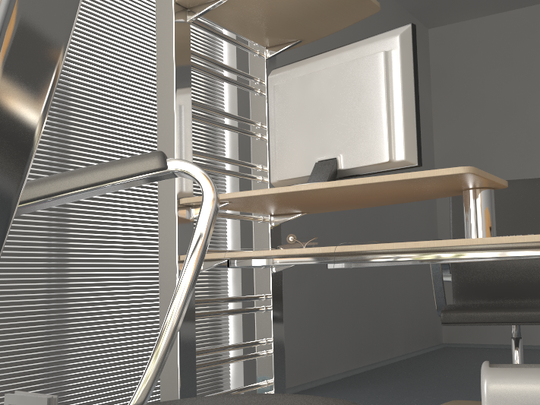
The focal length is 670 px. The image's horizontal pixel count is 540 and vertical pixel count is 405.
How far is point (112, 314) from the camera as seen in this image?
2904 mm

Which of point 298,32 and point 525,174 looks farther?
point 525,174

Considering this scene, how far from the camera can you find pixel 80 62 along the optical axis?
114 inches

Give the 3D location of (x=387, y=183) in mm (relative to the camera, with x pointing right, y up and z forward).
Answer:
(278, 45, 1580)

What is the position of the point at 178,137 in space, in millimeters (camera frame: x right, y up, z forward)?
(-260, 185, 1938)

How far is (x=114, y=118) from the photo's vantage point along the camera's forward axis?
302cm

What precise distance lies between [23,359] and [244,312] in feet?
3.03

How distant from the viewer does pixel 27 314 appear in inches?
101

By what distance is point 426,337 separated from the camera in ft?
18.8

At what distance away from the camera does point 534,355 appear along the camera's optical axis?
5139 mm

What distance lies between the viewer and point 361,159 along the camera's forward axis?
1774mm

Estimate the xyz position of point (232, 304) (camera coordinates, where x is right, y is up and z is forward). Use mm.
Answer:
(-198, -543, 3591)

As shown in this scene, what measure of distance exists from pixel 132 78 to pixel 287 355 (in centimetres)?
179

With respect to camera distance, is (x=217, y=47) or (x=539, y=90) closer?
(x=217, y=47)

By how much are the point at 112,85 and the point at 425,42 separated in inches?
160

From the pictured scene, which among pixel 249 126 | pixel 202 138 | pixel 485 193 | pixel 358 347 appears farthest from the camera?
pixel 358 347

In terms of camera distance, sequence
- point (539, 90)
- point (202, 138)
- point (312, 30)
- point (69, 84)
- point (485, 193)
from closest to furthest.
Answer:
point (485, 193) < point (312, 30) < point (69, 84) < point (202, 138) < point (539, 90)

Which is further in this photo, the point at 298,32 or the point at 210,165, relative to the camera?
the point at 210,165

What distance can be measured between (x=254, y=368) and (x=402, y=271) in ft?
7.11

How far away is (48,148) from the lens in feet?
8.89

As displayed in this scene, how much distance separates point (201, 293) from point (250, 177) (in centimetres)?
129

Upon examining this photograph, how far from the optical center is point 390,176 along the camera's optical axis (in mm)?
1545

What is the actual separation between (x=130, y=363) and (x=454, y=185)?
1.85 m
